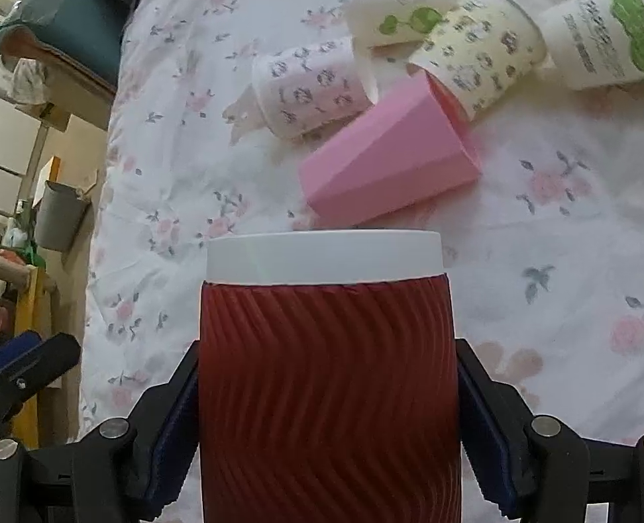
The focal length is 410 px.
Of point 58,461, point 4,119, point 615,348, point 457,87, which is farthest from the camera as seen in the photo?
point 4,119

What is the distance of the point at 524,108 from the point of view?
22.2 centimetres

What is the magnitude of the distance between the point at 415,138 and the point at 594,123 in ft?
0.39

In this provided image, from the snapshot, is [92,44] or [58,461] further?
[92,44]

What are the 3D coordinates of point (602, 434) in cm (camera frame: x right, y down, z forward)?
(13.9, 8.9, 15.5)

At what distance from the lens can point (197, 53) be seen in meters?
0.42

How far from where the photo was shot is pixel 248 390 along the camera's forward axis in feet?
0.26

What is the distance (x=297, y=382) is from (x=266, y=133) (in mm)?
287

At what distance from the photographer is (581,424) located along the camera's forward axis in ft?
0.53

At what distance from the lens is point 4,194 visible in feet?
6.32

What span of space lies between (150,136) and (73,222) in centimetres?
129.7

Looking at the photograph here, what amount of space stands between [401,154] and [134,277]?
0.28 meters

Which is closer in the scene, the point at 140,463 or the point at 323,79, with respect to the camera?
the point at 140,463

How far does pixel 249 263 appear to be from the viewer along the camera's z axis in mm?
81

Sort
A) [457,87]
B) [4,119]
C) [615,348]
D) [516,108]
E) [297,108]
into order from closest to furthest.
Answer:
[615,348] < [457,87] < [516,108] < [297,108] < [4,119]

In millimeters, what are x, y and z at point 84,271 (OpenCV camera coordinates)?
(-890, 47, 1348)

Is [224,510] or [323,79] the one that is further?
[323,79]

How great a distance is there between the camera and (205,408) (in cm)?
8.8

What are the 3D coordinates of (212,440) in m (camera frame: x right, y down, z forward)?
(-0.025, 0.041, 0.085)

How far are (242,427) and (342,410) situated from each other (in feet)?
0.07

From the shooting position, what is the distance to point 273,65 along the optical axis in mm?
254

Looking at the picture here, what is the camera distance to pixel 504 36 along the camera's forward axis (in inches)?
7.35

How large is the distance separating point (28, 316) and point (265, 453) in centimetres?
158.7
